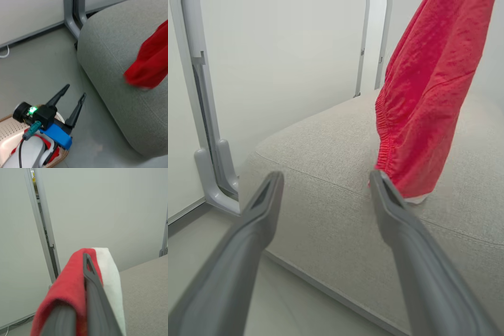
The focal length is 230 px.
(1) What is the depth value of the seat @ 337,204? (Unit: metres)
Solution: 0.374 metres
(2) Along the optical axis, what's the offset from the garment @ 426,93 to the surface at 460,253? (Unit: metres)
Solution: 0.062 metres
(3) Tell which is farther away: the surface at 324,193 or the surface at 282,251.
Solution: the surface at 282,251
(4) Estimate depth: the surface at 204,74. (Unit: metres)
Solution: 0.609 metres
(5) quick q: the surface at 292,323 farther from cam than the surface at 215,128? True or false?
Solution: false
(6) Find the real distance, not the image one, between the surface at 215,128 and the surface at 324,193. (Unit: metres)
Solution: 0.500 metres
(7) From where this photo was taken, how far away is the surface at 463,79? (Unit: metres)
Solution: 0.215 metres
